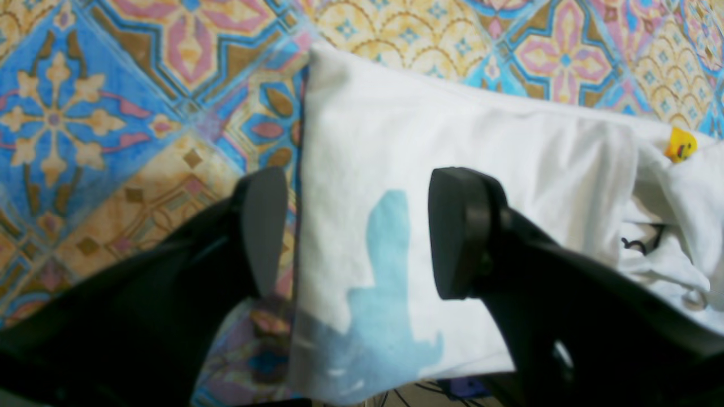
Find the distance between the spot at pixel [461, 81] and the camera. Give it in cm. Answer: 19.7
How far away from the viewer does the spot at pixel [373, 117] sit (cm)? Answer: 17.1
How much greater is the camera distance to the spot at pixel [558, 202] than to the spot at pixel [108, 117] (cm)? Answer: 5.7
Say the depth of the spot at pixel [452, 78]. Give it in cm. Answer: 19.5
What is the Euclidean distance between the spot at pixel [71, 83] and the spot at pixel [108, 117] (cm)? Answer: 2.3
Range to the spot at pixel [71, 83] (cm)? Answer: 14.7
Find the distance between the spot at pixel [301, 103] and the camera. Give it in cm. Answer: 17.2
